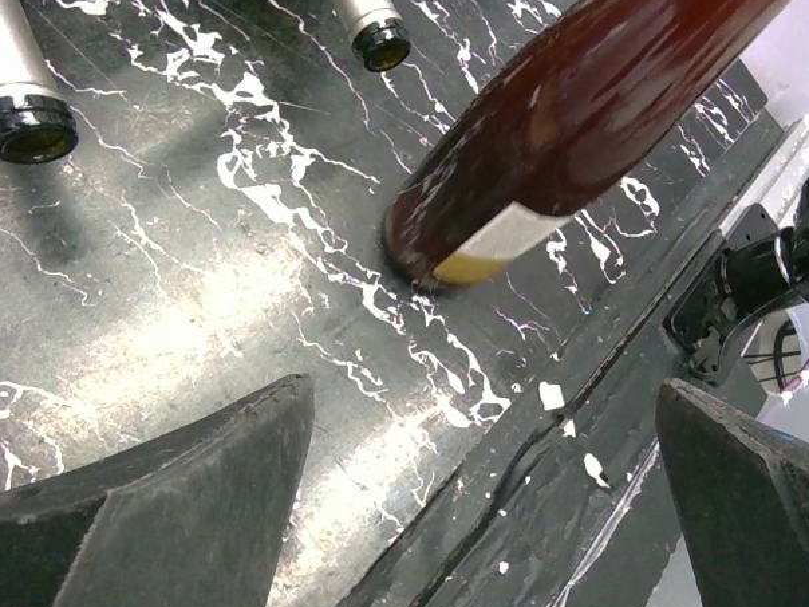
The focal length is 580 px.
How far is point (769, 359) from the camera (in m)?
0.507
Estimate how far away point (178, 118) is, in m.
0.306
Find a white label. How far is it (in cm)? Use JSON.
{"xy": [516, 231], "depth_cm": 29.0}
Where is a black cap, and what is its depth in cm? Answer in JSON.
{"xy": [23, 123], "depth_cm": 19.3}
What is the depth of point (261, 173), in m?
0.322
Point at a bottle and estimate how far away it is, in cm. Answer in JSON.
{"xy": [603, 81], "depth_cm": 22.5}
